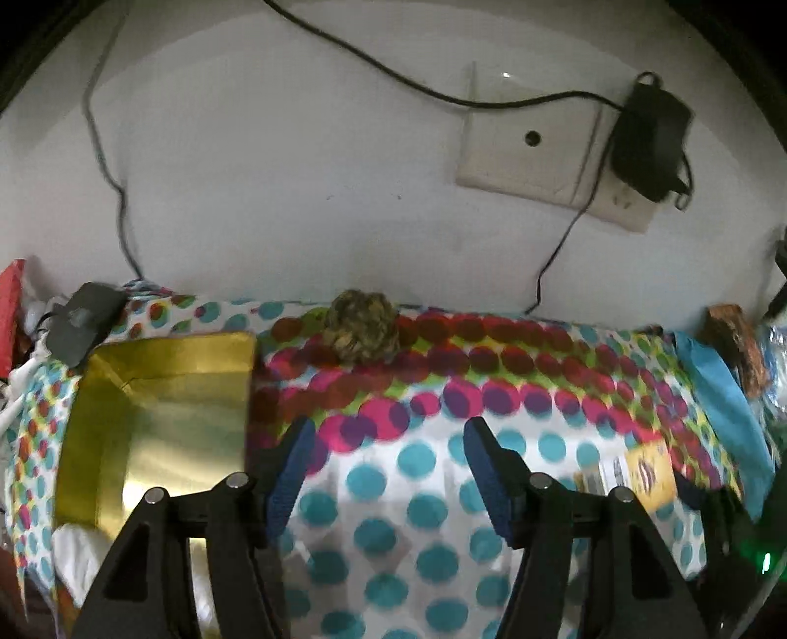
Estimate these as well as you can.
- I'm curious, is the brown woven ball narrower than 10 centimeters? Write 1 for yes and 0 for no.
- 1
- If the gold metal tin near [163, 418] were picked up and set down at the brown woven ball, which way would it have moved across the image: left or right?
- right
